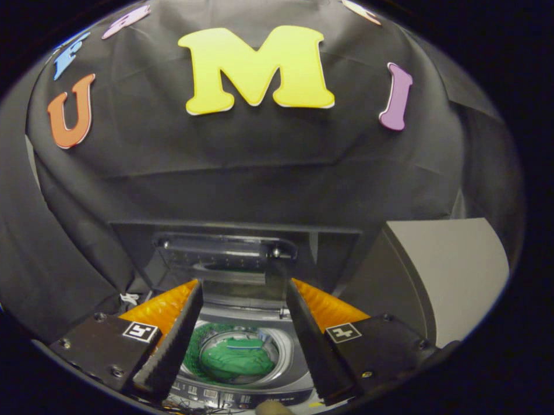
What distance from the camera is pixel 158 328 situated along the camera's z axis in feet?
0.195

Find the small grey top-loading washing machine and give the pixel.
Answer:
(243,336)

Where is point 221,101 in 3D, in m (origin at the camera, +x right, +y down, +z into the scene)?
(-0.119, -0.285, 0.356)

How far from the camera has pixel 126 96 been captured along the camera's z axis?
0.282 meters

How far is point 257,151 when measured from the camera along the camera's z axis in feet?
1.482

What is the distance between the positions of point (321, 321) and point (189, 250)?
0.187m

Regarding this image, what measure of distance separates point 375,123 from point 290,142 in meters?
0.275

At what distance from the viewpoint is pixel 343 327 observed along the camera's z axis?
0.241 ft

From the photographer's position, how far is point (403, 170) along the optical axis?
0.521m

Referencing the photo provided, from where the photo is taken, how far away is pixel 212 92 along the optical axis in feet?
1.107

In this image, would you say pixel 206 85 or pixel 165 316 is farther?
pixel 206 85

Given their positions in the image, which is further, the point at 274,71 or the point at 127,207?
the point at 127,207

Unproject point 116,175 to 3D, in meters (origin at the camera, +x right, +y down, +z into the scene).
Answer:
(-0.491, -0.120, 0.417)

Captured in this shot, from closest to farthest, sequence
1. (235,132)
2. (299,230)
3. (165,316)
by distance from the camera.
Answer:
1. (165,316)
2. (299,230)
3. (235,132)

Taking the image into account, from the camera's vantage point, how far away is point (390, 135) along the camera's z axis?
1.509 feet

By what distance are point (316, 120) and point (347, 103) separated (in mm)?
111

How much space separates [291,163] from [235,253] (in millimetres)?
347

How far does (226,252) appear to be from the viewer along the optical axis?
0.211 metres
